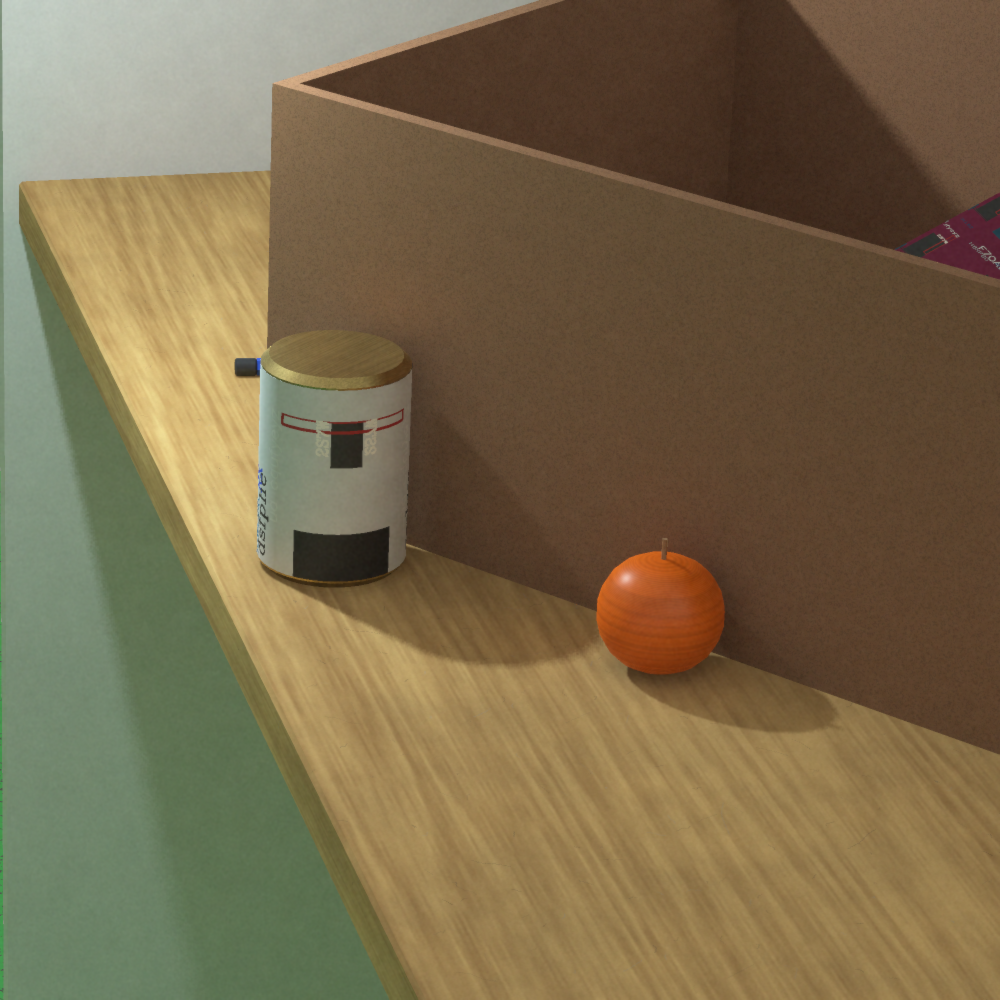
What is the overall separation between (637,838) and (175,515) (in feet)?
1.39

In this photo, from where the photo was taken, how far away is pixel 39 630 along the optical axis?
2702 millimetres

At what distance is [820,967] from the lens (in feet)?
5.55

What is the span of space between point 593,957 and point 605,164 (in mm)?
696

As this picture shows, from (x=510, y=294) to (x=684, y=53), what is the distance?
37.0 cm

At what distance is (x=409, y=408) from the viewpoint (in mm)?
2016

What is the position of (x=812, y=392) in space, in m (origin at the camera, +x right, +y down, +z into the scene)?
(0.143, -0.049, 1.890)

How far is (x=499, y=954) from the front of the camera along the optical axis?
1.69 metres

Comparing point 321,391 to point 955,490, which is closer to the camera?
point 955,490

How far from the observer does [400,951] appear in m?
1.69

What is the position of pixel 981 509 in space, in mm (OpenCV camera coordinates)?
(216, 4, 1849)

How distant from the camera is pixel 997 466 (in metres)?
1.84

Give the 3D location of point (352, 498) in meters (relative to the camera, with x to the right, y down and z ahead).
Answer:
(-0.072, -0.001, 2.003)

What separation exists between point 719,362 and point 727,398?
0.057 ft

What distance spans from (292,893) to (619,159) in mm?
737

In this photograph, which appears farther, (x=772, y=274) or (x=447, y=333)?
(x=447, y=333)

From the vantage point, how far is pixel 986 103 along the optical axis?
2.25 meters

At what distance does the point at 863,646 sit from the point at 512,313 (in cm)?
23.9

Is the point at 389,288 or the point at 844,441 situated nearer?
the point at 844,441

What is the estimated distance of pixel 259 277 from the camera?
2434 millimetres

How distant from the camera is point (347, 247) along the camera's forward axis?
204.6 centimetres
